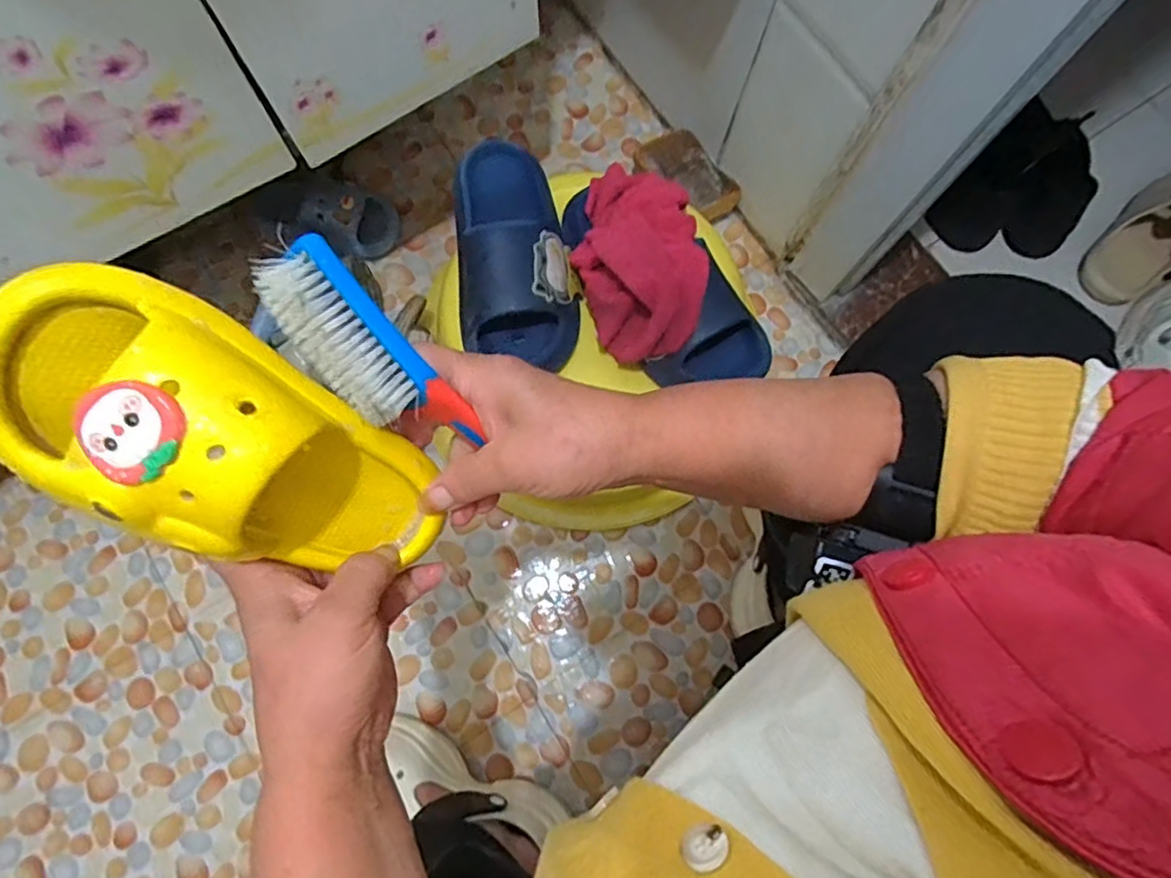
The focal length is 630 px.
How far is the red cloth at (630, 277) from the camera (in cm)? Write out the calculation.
Edges: (624, 168), (624, 366)
Actual size parallel to the image plane ≈ 19.4 cm
Size in the image = 366 - 168 = 198 px
Depth = focal length * actual size / size in the image = 630 * 19.4 / 198 = 61.7 cm
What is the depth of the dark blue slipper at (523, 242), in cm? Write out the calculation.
Edges: (512, 143), (523, 359)
Actual size parallel to the image plane ≈ 22.5 cm
Size in the image = sqrt((523 - 512)^2 + (359 - 143)^2) = 216 px
Depth = focal length * actual size / size in the image = 630 * 22.5 / 216 = 65.6 cm
